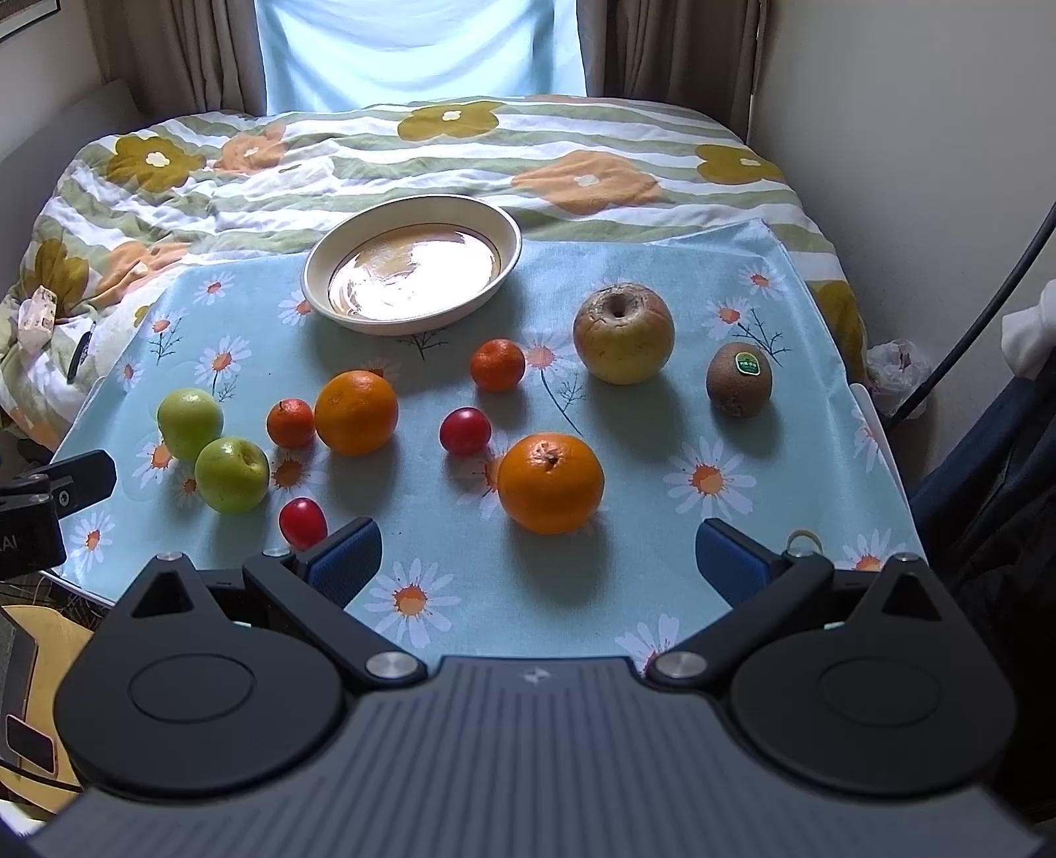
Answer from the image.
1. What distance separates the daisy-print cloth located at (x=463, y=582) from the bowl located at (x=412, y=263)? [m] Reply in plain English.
approx 0.306 metres
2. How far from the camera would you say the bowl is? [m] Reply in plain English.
Roughly 0.449 metres from the viewpoint.
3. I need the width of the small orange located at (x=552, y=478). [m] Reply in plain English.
The small orange located at (x=552, y=478): about 0.060 metres.
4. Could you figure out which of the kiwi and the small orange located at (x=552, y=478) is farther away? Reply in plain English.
I think the kiwi.
